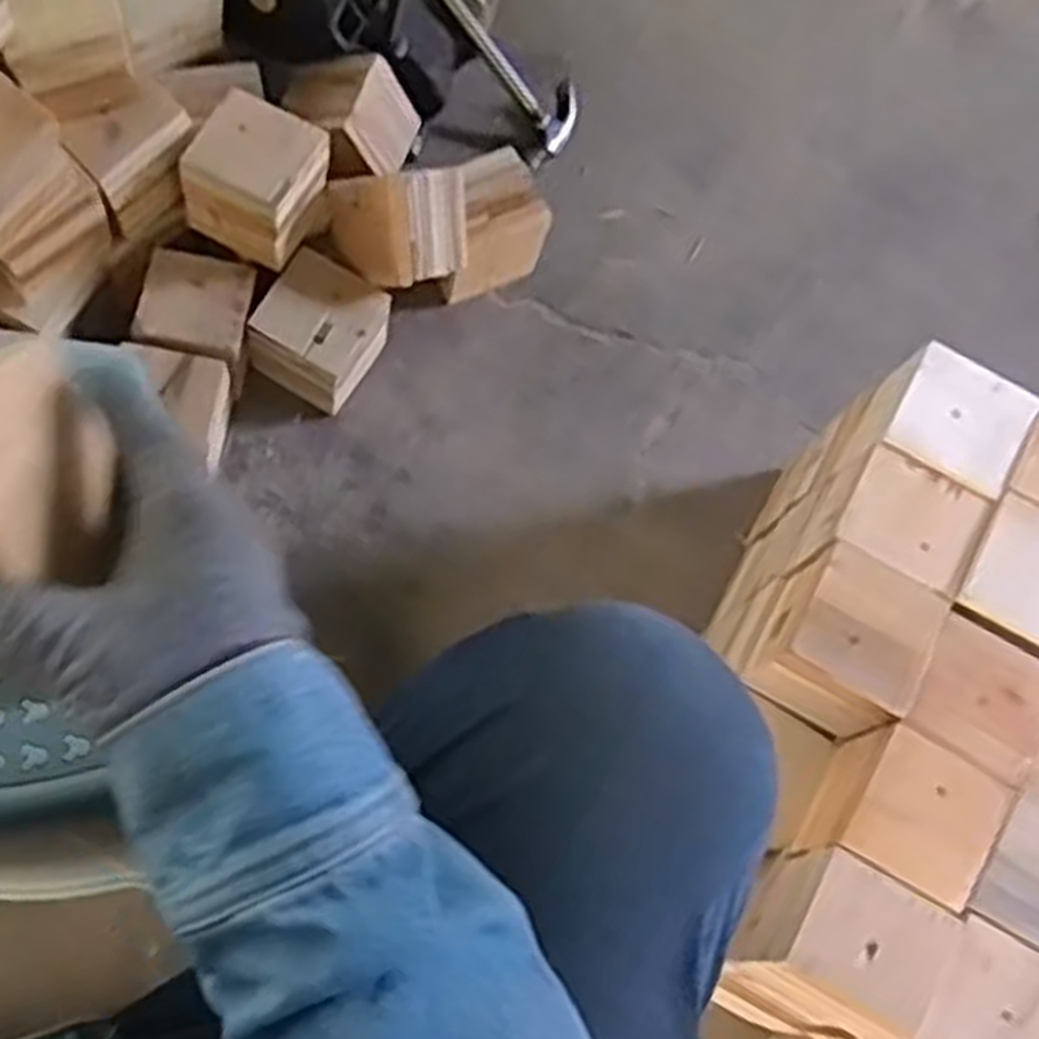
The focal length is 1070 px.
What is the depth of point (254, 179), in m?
0.87
